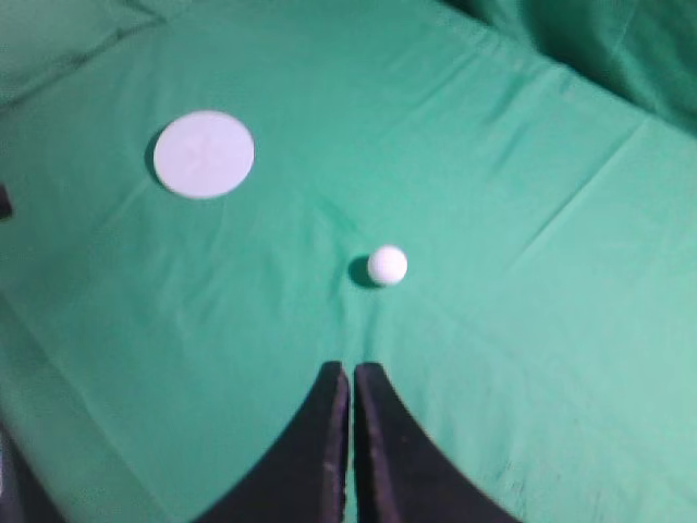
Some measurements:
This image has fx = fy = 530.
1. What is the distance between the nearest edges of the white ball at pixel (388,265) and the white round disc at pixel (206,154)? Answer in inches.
8.0 inches
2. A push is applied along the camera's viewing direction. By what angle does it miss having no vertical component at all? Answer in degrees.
62 degrees
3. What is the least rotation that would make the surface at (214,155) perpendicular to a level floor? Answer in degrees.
84 degrees
